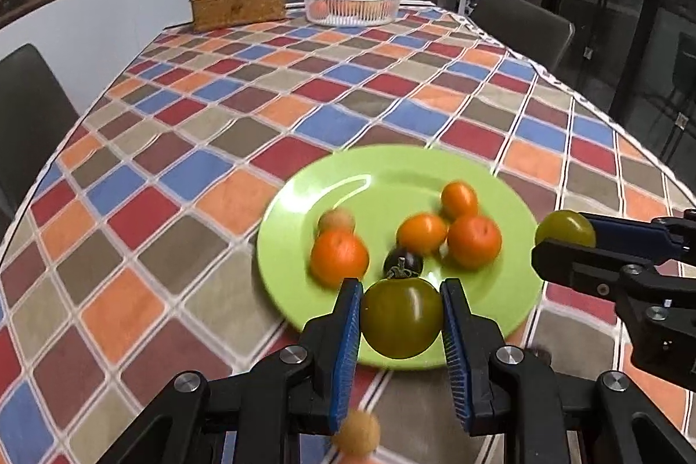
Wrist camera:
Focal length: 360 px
| the wicker box @ (248, 3) or the small fruit @ (473, 237) farther away | the wicker box |
| the green plate @ (386, 184) z distance from camera | 32.8 cm |
| width (the small fruit @ (473, 237)) | 4.0 cm |
